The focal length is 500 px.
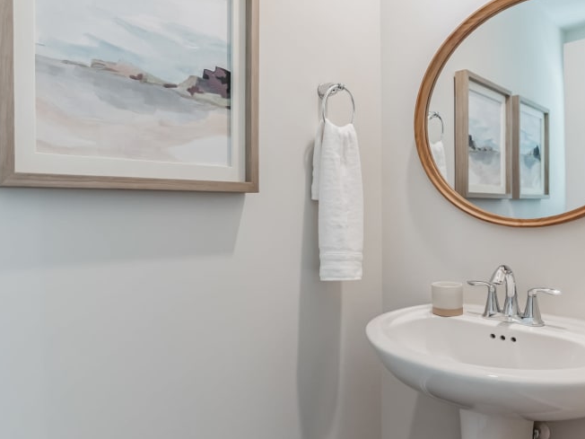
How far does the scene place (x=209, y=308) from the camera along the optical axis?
1212 millimetres

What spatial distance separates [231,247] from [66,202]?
422mm

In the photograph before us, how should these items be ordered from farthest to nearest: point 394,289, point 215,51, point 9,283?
point 394,289 → point 215,51 → point 9,283

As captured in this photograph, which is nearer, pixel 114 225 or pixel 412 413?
pixel 114 225

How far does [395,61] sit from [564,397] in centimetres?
114

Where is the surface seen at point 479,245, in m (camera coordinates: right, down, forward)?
(0.56, 0.08, 1.50)

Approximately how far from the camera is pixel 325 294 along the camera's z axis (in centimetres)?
153

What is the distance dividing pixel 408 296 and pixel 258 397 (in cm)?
61

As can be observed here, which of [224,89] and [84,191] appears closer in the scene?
[84,191]

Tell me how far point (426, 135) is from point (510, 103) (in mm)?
260

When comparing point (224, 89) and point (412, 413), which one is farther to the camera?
point (412, 413)

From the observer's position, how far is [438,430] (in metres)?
1.61

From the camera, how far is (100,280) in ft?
3.35

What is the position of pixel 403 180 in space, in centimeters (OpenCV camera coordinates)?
(37, -13, 166)

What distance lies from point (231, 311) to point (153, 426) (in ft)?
1.02

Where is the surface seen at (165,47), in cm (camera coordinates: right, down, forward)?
(-28, -39, 109)

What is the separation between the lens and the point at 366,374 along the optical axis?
1.68 metres

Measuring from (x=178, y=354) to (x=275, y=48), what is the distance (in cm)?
83

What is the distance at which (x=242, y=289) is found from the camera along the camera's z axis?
129 centimetres

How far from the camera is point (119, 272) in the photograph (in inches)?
41.3

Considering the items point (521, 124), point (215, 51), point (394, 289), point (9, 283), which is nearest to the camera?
point (9, 283)

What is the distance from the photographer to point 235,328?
127 cm

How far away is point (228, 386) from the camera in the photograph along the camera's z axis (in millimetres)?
1260
